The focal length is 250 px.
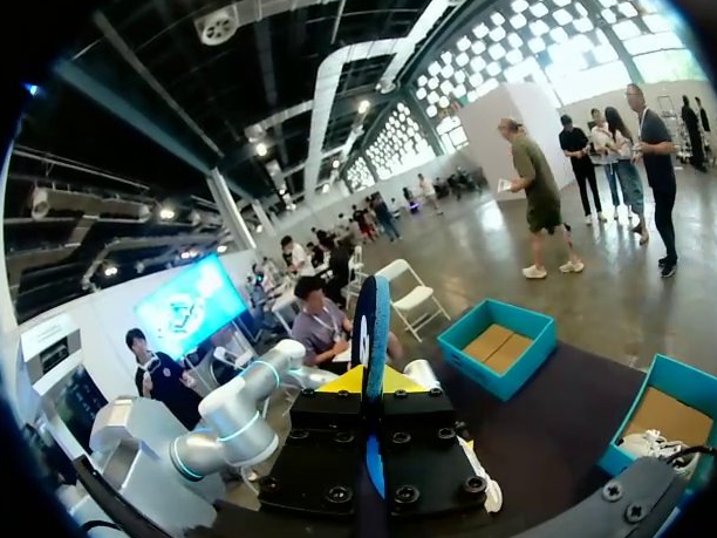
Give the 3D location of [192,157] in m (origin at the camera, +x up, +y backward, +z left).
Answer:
(2.622, -4.419, 3.939)

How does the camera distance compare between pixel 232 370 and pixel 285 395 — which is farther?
pixel 232 370

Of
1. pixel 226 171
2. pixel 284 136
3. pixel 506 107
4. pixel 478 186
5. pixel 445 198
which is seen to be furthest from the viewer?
pixel 445 198

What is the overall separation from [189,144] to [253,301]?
4007 mm

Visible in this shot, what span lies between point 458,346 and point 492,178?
5.977m

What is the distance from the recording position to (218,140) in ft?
16.122

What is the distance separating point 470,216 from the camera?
5.624 meters

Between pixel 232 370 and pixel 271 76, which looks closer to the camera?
pixel 232 370

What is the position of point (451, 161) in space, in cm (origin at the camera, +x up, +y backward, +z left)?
(350.6, -702.2, -295.0)

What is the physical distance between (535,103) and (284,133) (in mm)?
6606

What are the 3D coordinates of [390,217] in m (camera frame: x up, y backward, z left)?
(1.542, -7.217, -0.951)

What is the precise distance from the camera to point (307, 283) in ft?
5.760

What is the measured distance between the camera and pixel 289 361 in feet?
2.461

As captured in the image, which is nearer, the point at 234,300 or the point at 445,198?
the point at 234,300

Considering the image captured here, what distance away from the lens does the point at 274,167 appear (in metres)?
7.152

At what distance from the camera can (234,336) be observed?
399.7 centimetres

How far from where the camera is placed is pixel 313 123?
5.706 m

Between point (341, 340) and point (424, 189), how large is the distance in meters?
6.653

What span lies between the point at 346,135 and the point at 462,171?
153.72 inches

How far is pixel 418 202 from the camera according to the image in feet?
24.771

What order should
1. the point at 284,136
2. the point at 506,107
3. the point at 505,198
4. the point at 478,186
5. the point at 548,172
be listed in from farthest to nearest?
the point at 478,186, the point at 284,136, the point at 505,198, the point at 506,107, the point at 548,172

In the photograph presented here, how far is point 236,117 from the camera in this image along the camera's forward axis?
14.871 feet

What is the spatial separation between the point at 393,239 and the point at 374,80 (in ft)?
15.698
